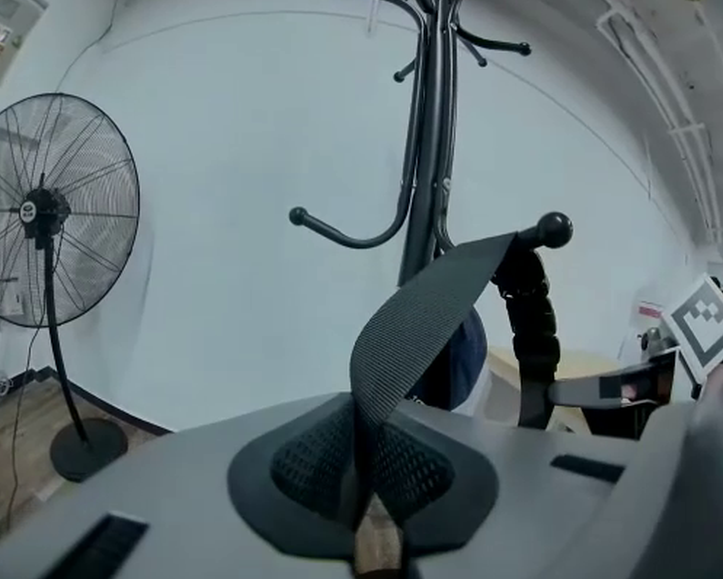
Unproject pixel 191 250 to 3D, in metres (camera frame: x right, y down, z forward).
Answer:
(-0.635, -0.143, 0.692)

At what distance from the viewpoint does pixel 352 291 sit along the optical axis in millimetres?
788

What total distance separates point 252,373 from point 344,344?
0.384 meters

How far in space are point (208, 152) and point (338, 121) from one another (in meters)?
0.509

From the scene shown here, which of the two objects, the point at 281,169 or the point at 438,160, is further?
the point at 281,169

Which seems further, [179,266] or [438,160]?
[179,266]

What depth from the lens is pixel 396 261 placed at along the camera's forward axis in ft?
2.604

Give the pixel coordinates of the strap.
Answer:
(421, 317)

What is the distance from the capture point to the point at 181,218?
0.669 meters

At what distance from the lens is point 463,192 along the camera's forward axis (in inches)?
31.96

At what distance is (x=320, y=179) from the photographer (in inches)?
28.41

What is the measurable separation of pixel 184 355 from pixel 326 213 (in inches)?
31.93

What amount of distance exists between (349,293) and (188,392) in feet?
2.728

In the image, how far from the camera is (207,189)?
26.38 inches

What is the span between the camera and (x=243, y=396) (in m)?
0.793

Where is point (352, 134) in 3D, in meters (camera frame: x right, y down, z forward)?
(-0.029, -0.575, 0.715)

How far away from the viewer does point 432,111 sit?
7.58 inches
